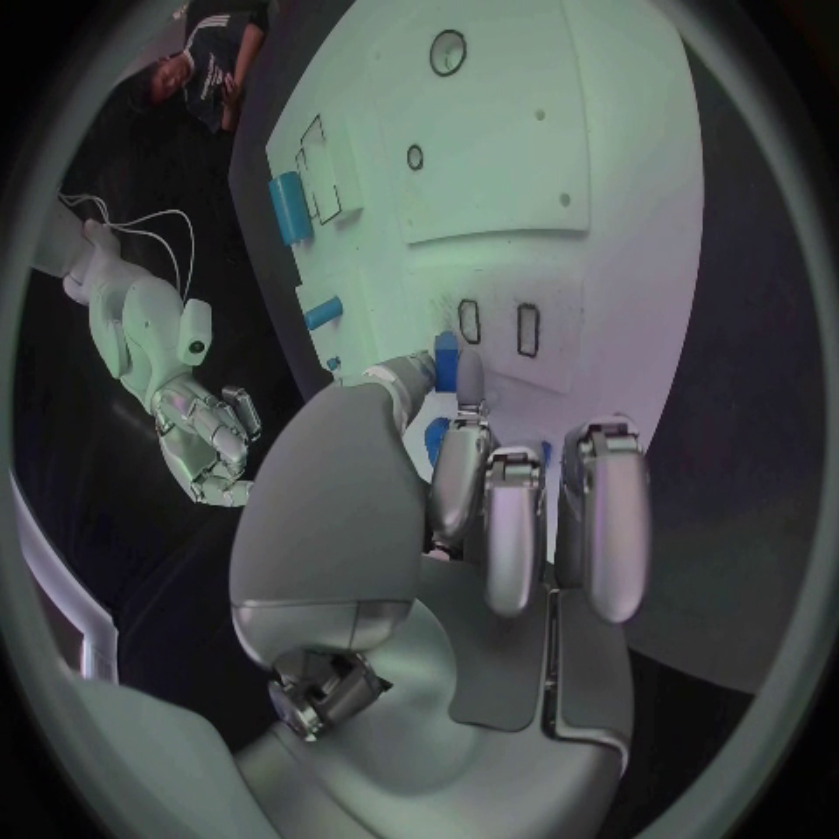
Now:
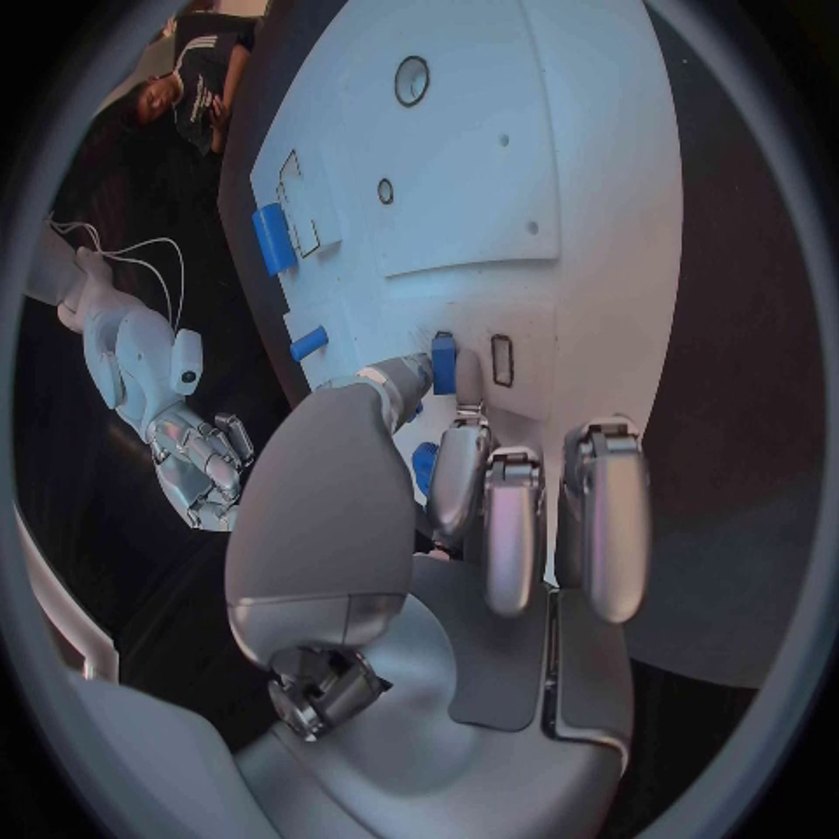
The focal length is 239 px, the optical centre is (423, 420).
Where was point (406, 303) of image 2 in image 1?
[430, 271]
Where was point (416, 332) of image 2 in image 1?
[439, 301]
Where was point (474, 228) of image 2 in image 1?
[506, 196]
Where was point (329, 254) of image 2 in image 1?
[349, 222]
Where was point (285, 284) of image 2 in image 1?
[299, 255]
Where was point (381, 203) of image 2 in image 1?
[410, 169]
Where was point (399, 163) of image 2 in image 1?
[431, 130]
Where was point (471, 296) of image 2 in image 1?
[498, 264]
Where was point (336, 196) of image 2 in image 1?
[360, 163]
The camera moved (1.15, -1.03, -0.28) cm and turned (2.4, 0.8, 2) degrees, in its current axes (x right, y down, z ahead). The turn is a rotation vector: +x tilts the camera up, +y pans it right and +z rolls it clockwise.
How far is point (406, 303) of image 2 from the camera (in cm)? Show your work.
Match in image 1: (430, 271)
Lens distortion: too large to triangulate
Estimated depth ≈ 15.6 cm
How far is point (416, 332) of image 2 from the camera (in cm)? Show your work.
Match in image 1: (439, 301)
Lens distortion: too large to triangulate
Estimated depth ≈ 16.3 cm
